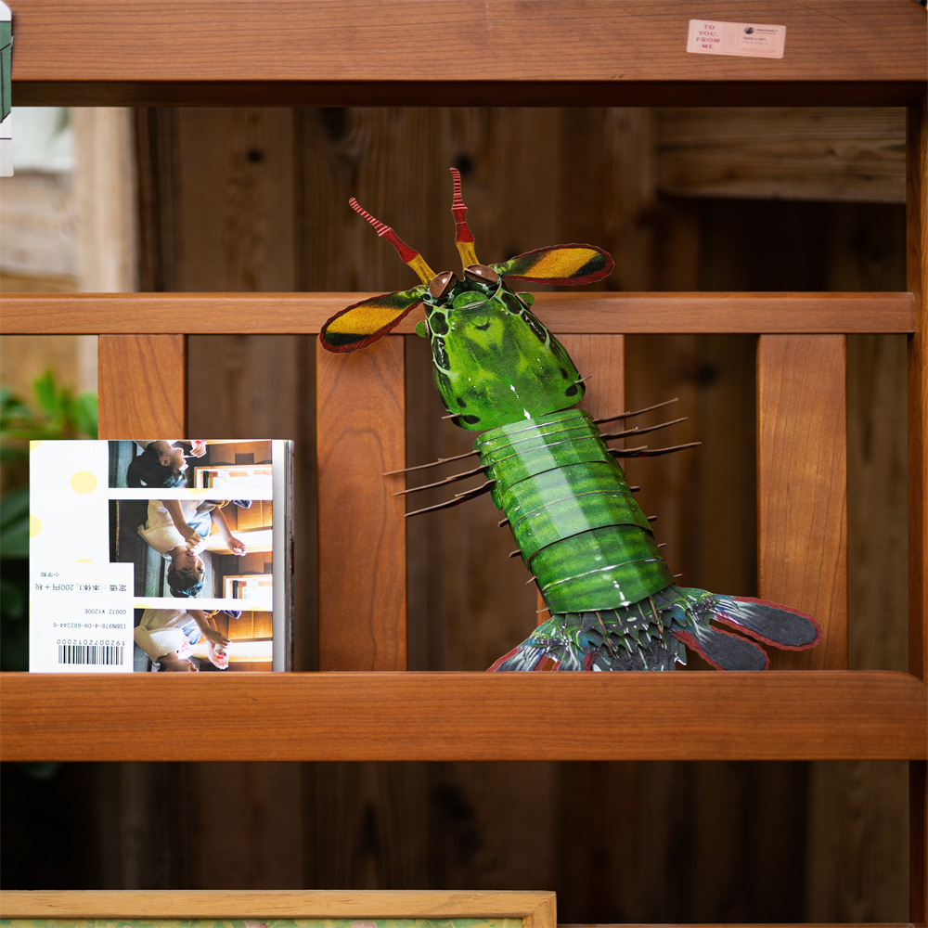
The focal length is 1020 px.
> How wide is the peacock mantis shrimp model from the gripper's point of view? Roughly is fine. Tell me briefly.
I'd estimate 5in.
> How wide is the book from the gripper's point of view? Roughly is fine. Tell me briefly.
I'd estimate 5in.
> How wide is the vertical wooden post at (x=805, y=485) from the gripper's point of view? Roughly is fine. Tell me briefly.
I'd estimate 2in.
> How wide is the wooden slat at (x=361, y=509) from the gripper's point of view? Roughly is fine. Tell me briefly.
I'd estimate 2in.
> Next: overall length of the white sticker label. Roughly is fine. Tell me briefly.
About 2in, I think.
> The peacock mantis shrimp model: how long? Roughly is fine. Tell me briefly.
Best guess, 11in.
